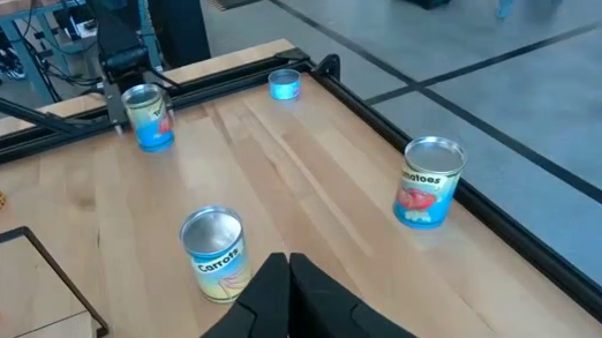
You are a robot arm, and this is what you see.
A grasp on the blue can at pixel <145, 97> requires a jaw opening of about 65 mm.
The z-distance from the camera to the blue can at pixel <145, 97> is 627 mm.
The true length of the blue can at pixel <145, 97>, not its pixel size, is 117 mm.
